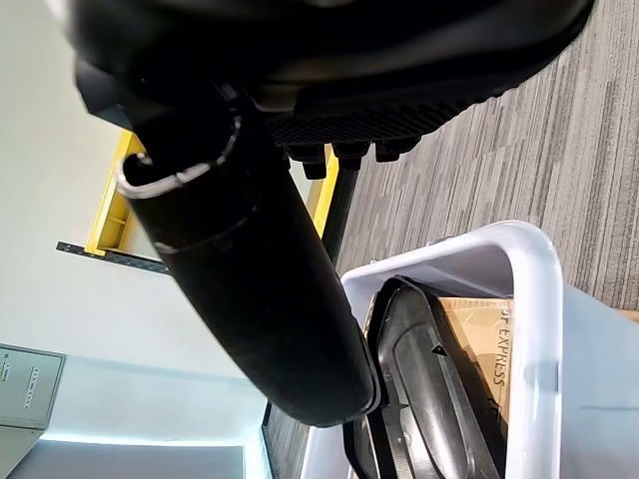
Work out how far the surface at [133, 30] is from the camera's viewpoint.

4.2 centimetres

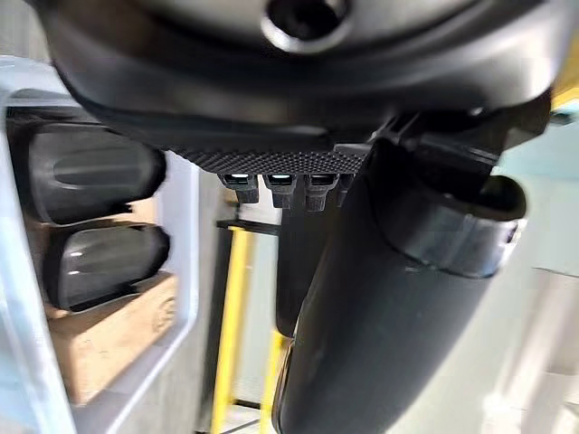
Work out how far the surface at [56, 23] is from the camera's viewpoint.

4.1 centimetres

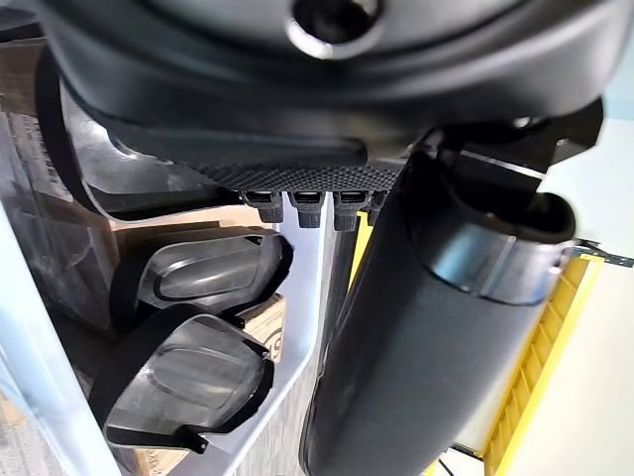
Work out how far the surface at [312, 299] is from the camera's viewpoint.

58.9 centimetres

